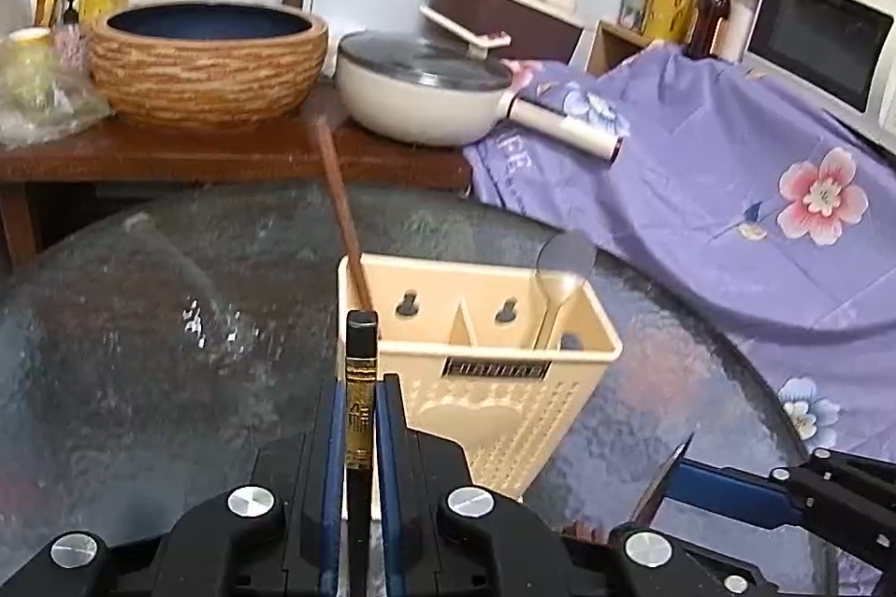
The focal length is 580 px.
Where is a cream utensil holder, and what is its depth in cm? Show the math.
Location: (455, 325)
Opposite edges: (364, 271), (577, 414)
Apparent size = √((577 - 364)² + (414 - 271)²) = 257 px
Physical size ≈ 14.2 cm
Depth = focal length × physical size / apparent size = 580 × 14.2 / 257 = 32.0 cm
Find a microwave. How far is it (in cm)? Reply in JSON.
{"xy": [819, 47], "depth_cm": 74.4}
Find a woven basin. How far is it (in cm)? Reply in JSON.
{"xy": [169, 63], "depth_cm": 70.3}
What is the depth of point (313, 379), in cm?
44.2
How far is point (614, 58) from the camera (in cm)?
122.8
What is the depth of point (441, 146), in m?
0.872
